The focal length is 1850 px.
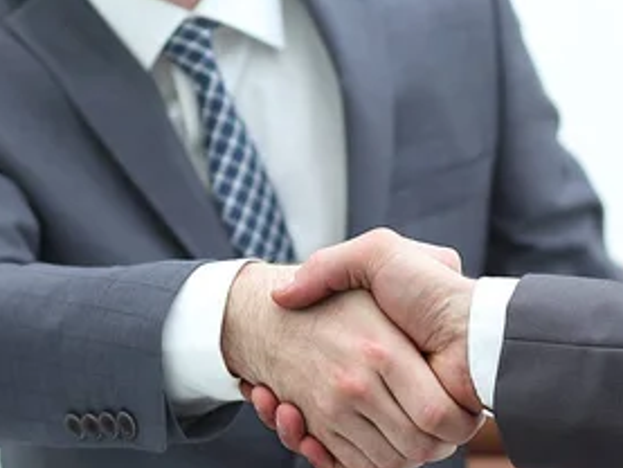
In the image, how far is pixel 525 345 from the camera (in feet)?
4.12

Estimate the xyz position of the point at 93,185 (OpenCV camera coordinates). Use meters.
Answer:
(-0.21, -0.05, 1.78)

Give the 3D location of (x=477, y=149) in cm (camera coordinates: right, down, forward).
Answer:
(17, -9, 191)

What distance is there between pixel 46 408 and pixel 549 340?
0.51 meters

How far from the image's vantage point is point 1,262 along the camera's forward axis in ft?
5.51

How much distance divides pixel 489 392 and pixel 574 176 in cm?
60

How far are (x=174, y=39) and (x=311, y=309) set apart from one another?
1.49ft

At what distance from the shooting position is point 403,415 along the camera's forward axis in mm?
1459

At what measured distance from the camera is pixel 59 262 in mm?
1790

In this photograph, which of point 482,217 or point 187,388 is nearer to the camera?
point 187,388

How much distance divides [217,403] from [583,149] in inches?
52.8

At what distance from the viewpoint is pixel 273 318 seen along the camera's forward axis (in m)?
1.51

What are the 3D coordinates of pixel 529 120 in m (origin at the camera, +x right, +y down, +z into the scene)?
(0.23, -0.12, 1.95)

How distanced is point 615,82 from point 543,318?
1.55m

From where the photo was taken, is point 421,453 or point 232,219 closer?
point 421,453

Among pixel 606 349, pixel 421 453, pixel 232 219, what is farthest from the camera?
pixel 232 219

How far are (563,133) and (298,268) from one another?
1306mm

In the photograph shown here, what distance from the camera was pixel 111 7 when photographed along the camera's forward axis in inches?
73.7

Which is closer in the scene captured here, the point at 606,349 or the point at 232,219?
the point at 606,349

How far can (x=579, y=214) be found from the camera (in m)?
1.93

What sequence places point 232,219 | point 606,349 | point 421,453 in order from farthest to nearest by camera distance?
point 232,219
point 421,453
point 606,349

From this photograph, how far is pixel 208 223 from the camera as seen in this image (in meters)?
1.76

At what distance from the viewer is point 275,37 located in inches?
74.4
